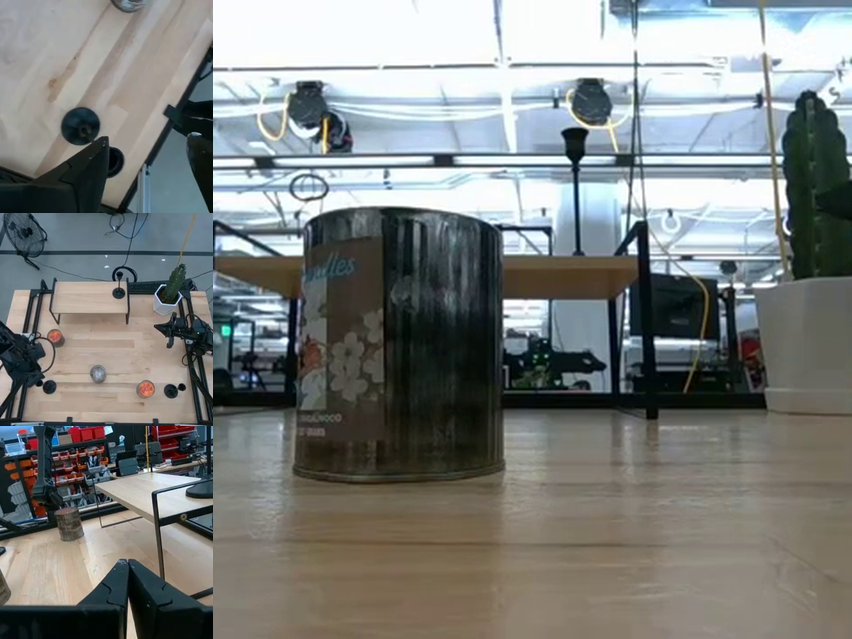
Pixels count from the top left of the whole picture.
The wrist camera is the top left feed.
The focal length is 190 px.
Relative to the TCP, is the candle stick holder located at (x=80, y=125) off to the right? Reply YES or NO. NO
What is the forward (approach-axis) distance from the jaw tips to the candle stick holder located at (x=80, y=125)? In cm, please. 21.1 centimetres
